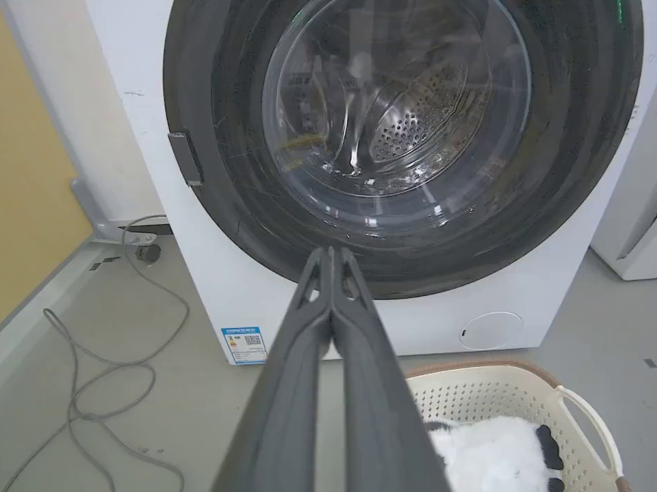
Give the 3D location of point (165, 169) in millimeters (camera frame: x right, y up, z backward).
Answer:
(-202, 94, -411)

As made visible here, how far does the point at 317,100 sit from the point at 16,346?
0.948 m

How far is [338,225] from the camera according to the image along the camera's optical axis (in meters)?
0.467

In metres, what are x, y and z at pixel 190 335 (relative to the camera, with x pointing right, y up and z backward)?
(-0.319, -0.208, -0.776)

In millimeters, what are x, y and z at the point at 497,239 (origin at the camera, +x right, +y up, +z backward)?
(220, 8, -427)

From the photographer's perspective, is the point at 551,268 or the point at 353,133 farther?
the point at 551,268

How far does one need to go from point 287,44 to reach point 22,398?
87.0 centimetres

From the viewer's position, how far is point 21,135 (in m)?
0.791

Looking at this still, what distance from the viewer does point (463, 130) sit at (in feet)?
1.399

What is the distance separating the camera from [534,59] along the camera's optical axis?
0.332m

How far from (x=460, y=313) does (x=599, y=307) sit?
42.0 centimetres

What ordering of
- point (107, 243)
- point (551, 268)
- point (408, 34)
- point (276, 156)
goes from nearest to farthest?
point (408, 34)
point (276, 156)
point (551, 268)
point (107, 243)

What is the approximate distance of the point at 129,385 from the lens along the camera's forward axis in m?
0.687

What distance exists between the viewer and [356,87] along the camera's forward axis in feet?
1.294

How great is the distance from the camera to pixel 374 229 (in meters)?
0.475

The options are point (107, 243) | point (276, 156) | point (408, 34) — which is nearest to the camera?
point (408, 34)

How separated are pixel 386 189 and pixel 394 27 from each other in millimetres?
201

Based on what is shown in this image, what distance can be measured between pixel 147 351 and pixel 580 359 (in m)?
0.911

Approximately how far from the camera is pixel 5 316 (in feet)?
2.500

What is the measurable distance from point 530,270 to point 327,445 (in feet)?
1.418

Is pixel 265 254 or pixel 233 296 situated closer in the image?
pixel 265 254

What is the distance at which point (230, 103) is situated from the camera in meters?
0.355

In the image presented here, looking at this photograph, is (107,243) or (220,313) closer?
(220,313)
